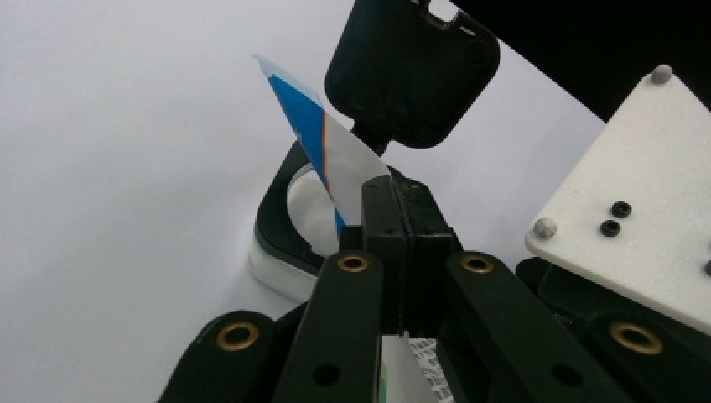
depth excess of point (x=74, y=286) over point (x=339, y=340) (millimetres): 151
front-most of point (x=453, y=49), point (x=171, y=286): point (x=453, y=49)
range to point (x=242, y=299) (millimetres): 232
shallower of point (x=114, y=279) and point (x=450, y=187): point (x=114, y=279)
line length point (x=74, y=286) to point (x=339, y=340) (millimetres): 220
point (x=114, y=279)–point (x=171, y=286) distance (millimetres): 32
